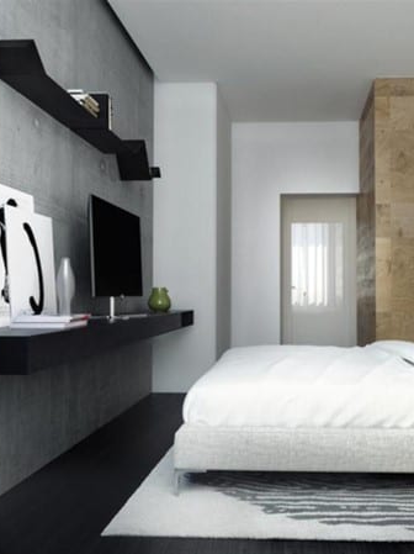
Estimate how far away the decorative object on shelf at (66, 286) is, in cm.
254.7
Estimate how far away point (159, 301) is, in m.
4.074
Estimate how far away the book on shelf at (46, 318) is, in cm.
211.1
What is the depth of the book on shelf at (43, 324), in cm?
210.9
